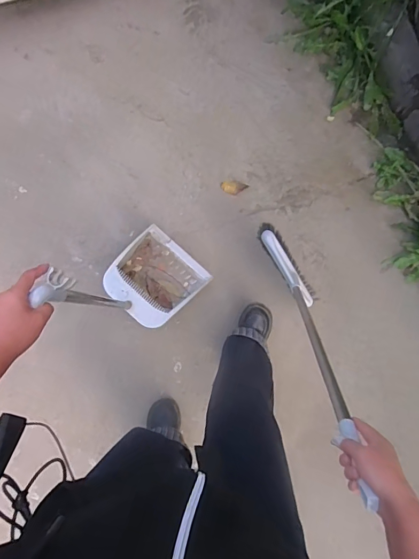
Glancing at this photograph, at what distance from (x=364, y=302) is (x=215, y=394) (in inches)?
29.57

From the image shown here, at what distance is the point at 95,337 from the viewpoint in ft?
4.578

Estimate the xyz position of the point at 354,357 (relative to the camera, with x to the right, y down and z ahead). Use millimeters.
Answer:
(522, 282, 1430)

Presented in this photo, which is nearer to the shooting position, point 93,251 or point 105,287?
point 105,287

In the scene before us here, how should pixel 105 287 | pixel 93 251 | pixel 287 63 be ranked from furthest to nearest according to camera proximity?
pixel 287 63 → pixel 93 251 → pixel 105 287

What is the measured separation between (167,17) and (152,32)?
87 millimetres

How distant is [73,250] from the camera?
1410mm

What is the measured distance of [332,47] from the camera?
1547mm

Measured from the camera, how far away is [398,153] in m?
1.547

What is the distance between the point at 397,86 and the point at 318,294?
82.6 centimetres

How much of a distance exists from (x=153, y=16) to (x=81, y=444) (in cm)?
158.9

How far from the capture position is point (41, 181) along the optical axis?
4.710ft

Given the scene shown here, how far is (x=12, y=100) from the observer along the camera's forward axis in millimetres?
1475

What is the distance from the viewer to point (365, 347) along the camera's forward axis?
143.3cm

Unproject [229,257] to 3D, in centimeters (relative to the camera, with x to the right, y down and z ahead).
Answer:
(7.3, -8.0, 144.0)

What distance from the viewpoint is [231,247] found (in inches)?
56.97

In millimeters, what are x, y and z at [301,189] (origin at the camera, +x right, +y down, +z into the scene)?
(345, -339, 1495)

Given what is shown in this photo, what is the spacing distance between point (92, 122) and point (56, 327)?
29.79 inches

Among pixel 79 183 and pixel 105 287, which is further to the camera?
pixel 79 183

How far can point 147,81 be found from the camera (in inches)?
59.26

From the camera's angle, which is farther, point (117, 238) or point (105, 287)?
point (117, 238)

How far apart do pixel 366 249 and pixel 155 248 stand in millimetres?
777

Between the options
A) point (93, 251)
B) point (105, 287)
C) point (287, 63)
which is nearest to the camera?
point (105, 287)
